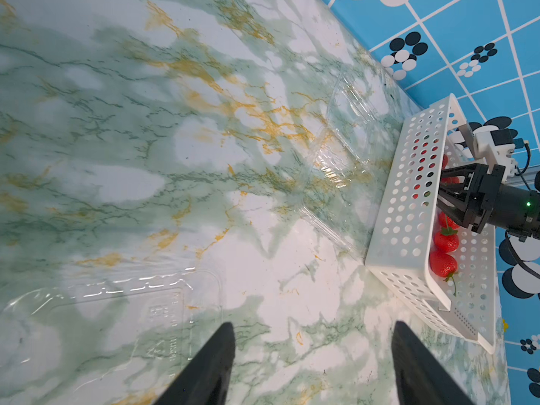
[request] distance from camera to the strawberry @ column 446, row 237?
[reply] 432 millimetres.
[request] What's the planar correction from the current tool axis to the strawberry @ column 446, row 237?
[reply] 234 millimetres right, 172 millimetres down.
